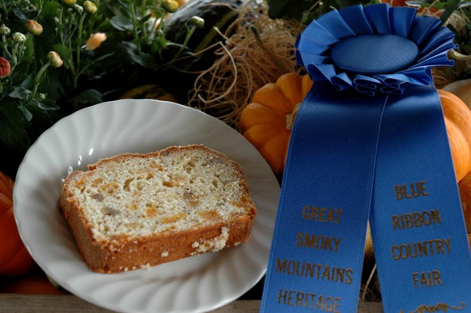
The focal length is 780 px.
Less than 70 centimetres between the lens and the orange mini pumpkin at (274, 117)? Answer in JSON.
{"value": true}

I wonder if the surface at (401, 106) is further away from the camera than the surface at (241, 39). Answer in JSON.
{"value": false}

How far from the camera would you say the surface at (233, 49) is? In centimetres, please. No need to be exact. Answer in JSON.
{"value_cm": 54}

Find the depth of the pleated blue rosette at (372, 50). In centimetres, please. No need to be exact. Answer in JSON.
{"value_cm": 44}

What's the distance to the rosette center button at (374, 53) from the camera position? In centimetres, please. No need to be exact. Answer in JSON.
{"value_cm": 44}

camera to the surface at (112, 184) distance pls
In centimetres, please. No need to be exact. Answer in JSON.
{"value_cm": 42}

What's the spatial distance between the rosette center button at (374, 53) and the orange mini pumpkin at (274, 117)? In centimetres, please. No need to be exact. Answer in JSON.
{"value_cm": 8}

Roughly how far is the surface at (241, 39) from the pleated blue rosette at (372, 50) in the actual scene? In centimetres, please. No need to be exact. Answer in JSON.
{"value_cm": 15}

